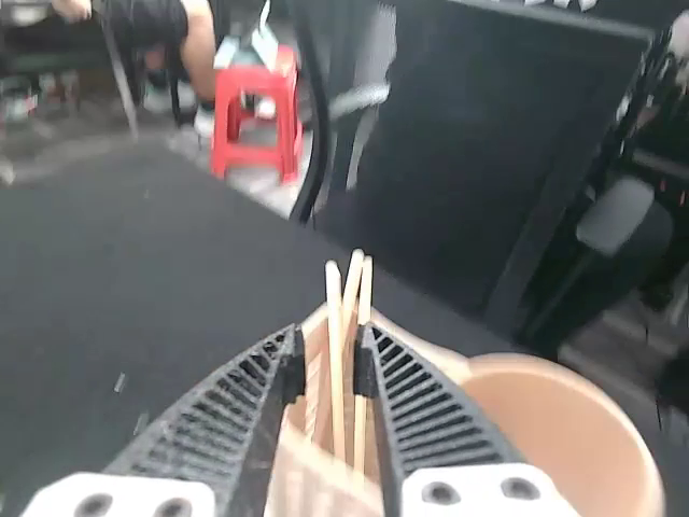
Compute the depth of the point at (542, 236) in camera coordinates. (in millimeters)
634 millimeters
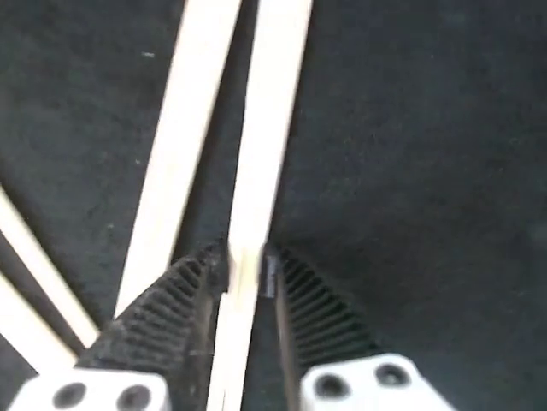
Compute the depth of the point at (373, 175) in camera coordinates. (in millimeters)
119 millimeters
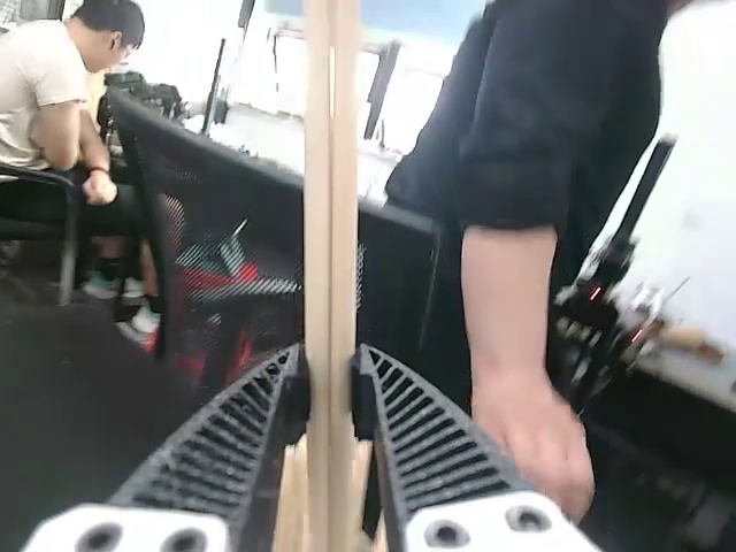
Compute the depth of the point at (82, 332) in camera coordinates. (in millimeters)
526 millimeters
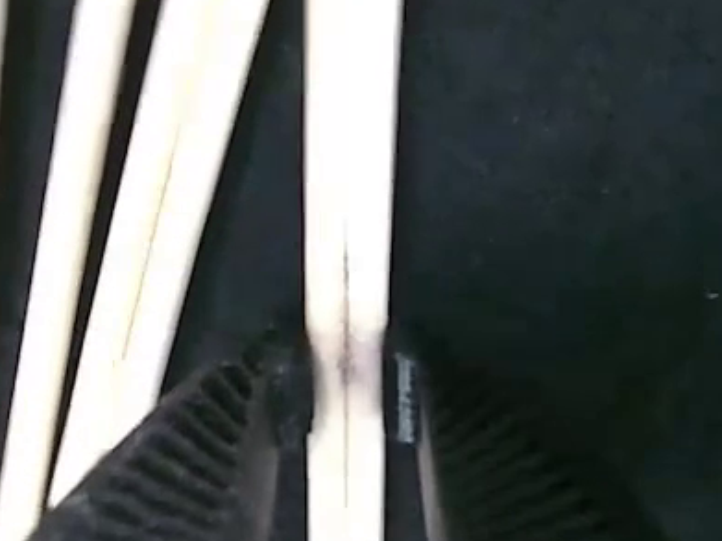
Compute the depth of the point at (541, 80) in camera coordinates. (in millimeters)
111 millimeters
